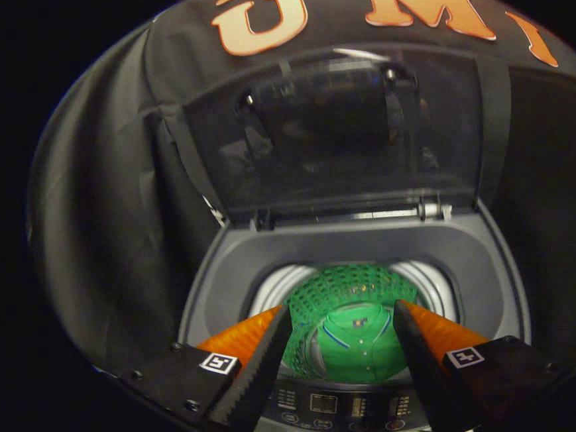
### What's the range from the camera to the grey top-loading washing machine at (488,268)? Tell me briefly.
The range from the camera to the grey top-loading washing machine at (488,268) is 0.151m.

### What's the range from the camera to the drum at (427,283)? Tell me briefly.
The range from the camera to the drum at (427,283) is 0.239m.

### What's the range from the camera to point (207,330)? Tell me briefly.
The range from the camera to point (207,330) is 0.219m.

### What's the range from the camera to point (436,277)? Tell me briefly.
The range from the camera to point (436,277) is 0.234m.

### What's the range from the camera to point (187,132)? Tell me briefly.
The range from the camera to point (187,132) is 0.273m.

